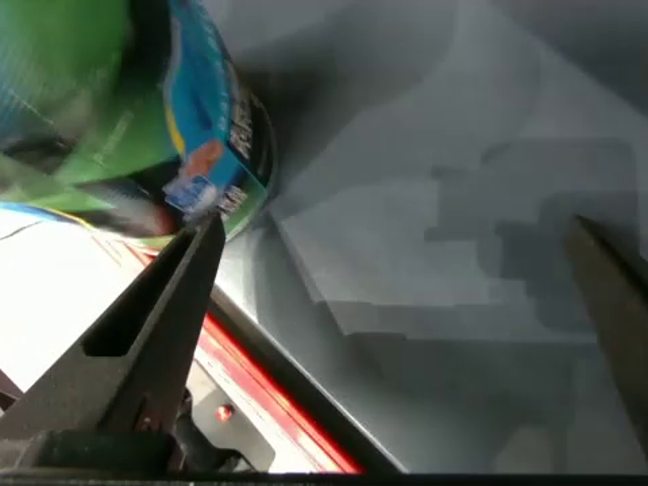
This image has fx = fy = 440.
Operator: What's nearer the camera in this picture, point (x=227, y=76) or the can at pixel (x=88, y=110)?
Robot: can at pixel (x=88, y=110)
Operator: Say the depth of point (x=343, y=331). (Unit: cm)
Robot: 14
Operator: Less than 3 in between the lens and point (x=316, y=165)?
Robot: no
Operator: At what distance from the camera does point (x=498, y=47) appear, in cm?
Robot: 15
